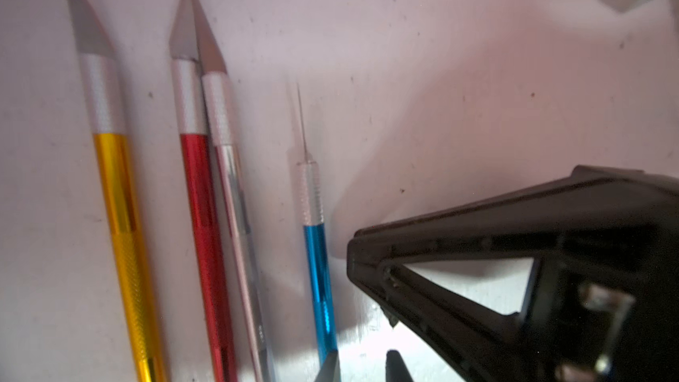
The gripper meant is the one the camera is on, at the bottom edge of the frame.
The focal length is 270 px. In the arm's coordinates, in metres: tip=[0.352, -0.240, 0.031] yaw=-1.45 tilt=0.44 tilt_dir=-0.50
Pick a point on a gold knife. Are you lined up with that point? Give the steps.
Gold knife: at (132, 278)
Spot straight below the gripper: (352, 341)
Gap right in the picture ≈ -0.071 m
Gap up in the picture ≈ 0.033 m
Picture right, in the arm's axes = (cos(yaw), sin(yaw)) = (cos(-1.45), sin(-1.45)) = (0.121, -0.993)
Picture up, in the arm's axes = (-sin(yaw), cos(yaw)) = (0.993, 0.121)
Move = gap right × picture right + gap up × picture up = -0.071 × (0.121, -0.993) + 0.033 × (0.993, 0.121) = (0.024, 0.074) m
Goal = tip + move = (0.352, -0.240) + (0.024, 0.074) = (0.376, -0.166) m
Distance to move = √(0.024² + 0.074²) = 0.078 m
Lined up (within 0.02 m)? 0.078 ≥ 0.02, so no
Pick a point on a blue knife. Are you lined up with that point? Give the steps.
Blue knife: at (319, 278)
Spot straight below the gripper: (352, 341)
Gap right in the picture ≈ -0.013 m
Gap up in the picture ≈ 0.029 m
Picture right, in the arm's axes = (cos(yaw), sin(yaw)) = (cos(-1.45), sin(-1.45)) = (0.121, -0.993)
Picture up, in the arm's axes = (-sin(yaw), cos(yaw)) = (0.993, 0.121)
Move = gap right × picture right + gap up × picture up = -0.013 × (0.121, -0.993) + 0.029 × (0.993, 0.121) = (0.027, 0.016) m
Goal = tip + move = (0.352, -0.240) + (0.027, 0.016) = (0.379, -0.224) m
Distance to move = √(0.027² + 0.016²) = 0.031 m
Lined up (within 0.02 m)? 0.031 ≥ 0.02, so no
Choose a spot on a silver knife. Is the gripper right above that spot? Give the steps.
Silver knife: at (243, 278)
Spot straight below the gripper: (352, 341)
Gap right in the picture ≈ -0.039 m
Gap up in the picture ≈ 0.030 m
Picture right, in the arm's axes = (cos(yaw), sin(yaw)) = (cos(-1.45), sin(-1.45)) = (0.121, -0.993)
Picture up, in the arm's axes = (-sin(yaw), cos(yaw)) = (0.993, 0.121)
Move = gap right × picture right + gap up × picture up = -0.039 × (0.121, -0.993) + 0.030 × (0.993, 0.121) = (0.025, 0.042) m
Goal = tip + move = (0.352, -0.240) + (0.025, 0.042) = (0.377, -0.198) m
Distance to move = √(0.025² + 0.042²) = 0.049 m
Lined up (within 0.02 m)? 0.049 ≥ 0.02, so no
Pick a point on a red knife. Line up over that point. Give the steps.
Red knife: at (210, 278)
Spot straight below the gripper: (352, 341)
Gap right in the picture ≈ -0.050 m
Gap up in the picture ≈ 0.031 m
Picture right, in the arm's axes = (cos(yaw), sin(yaw)) = (cos(-1.45), sin(-1.45)) = (0.121, -0.993)
Picture up, in the arm's axes = (-sin(yaw), cos(yaw)) = (0.993, 0.121)
Move = gap right × picture right + gap up × picture up = -0.050 × (0.121, -0.993) + 0.031 × (0.993, 0.121) = (0.025, 0.053) m
Goal = tip + move = (0.352, -0.240) + (0.025, 0.053) = (0.377, -0.187) m
Distance to move = √(0.025² + 0.053²) = 0.059 m
Lined up before moving (within 0.02 m)? 0.059 ≥ 0.02, so no
